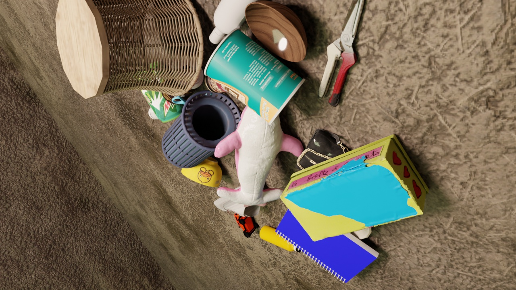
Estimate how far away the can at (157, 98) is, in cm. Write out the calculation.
Edges: (141, 71), (175, 118)
Actual size ≈ 15.2 cm
Apparent size = √((175 − 141)² + (118 − 71)²) = 58 px
Focal length ≈ 370 px
Depth = focal length × actual size / apparent size = 370 × 15.2 / 58 = 97.0 cm
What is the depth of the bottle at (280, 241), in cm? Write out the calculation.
Edges: (259, 232), (300, 251)
Actual size ≈ 12.8 cm
Apparent size = √((300 − 259)² + (251 − 232)²) = 45 px
Depth = focal length × actual size / apparent size = 370 × 12.8 / 45 = 105.2 cm
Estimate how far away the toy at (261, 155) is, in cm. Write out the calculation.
Edges: (278, 116), (235, 203)
Actual size ≈ 20.7 cm
Apparent size = √((278 − 235)² + (203 − 116)²) = 97 px
Depth = focal length × actual size / apparent size = 370 × 20.7 / 97 = 79.0 cm
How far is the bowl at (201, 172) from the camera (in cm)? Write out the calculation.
Edges: (181, 172), (222, 172)
Actual size ≈ 11.9 cm
Apparent size = 222 − 181 = 41 px
Depth = focal length × actual size / apparent size = 370 × 11.9 / 41 = 107.4 cm
